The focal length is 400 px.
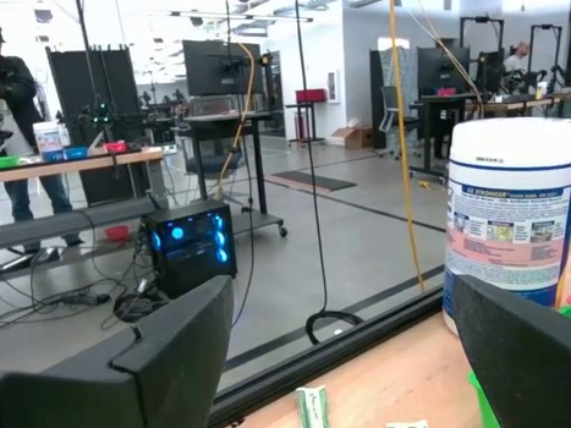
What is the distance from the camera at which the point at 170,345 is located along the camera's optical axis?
70mm

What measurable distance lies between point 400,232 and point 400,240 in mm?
116

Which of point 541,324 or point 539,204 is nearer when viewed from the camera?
point 541,324

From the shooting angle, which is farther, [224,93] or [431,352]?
[224,93]

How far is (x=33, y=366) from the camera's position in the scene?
1.58 m

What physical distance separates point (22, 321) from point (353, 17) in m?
4.80

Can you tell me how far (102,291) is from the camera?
2126 mm

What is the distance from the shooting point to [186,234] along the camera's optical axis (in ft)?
6.38

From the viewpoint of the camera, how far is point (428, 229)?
8.074ft

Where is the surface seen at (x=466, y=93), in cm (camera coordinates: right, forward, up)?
(161.9, 346.1, 107.6)

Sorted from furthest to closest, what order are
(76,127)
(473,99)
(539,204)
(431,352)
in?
(473,99)
(76,127)
(431,352)
(539,204)

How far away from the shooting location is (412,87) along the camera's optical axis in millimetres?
3717

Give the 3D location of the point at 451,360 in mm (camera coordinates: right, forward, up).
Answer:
(153, 354, -135)

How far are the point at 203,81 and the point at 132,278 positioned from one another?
1161 millimetres

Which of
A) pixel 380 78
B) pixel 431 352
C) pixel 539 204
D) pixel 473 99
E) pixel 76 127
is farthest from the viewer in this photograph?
pixel 380 78

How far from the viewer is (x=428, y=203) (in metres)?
2.93

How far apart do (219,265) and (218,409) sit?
1789 mm

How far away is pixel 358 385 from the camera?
13.33 inches

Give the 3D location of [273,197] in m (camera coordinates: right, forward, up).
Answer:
(-0.106, 3.605, 0.148)

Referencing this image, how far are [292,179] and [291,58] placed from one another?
1.70m

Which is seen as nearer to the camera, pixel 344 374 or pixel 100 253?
pixel 344 374

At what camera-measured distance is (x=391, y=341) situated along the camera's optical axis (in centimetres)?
39.0

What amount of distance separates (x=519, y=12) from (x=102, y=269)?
4.94 metres
